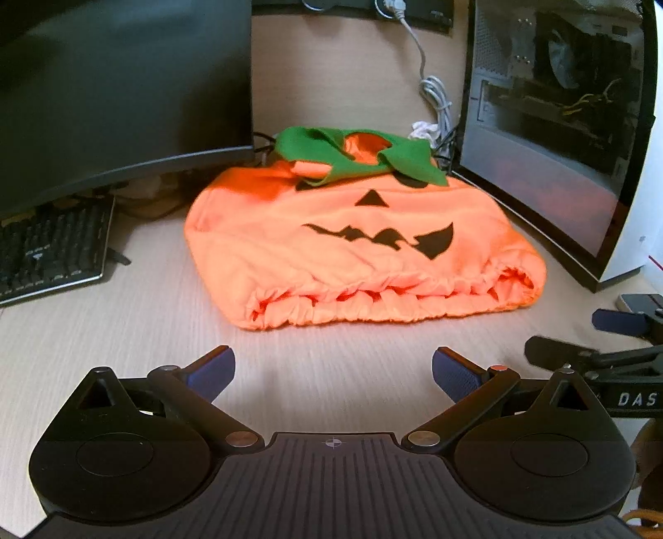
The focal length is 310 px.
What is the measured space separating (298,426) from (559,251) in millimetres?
438

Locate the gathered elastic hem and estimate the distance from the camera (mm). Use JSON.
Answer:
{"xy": [373, 303], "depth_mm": 250}

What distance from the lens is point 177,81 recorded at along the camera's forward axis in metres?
0.228

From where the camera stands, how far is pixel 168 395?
7.3 cm

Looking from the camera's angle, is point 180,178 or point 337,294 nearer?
point 337,294

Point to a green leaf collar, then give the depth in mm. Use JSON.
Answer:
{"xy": [356, 155], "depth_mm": 437}

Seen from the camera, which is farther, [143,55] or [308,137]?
[308,137]

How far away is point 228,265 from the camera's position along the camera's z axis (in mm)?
231

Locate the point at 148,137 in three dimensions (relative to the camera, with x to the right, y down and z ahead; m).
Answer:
(-0.185, -0.139, 0.245)

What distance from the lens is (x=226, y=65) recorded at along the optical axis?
0.780 feet

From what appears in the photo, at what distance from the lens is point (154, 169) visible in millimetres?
270

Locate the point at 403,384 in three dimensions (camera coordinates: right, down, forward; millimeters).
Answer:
(49, 76, 208)

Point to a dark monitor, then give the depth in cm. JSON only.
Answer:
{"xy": [124, 92], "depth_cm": 21.0}

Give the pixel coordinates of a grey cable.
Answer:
(435, 96)

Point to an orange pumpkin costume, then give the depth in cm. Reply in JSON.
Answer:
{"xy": [352, 253], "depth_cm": 26.8}

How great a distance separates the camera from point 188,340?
21.7 centimetres

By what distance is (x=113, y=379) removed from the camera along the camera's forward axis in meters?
0.071

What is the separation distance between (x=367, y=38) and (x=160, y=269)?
0.502 meters

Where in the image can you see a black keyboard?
[54, 249]

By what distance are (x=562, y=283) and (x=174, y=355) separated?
0.441 metres

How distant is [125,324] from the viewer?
21.9 centimetres

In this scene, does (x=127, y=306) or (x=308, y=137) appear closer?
(x=127, y=306)

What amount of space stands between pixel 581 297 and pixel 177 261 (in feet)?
1.593
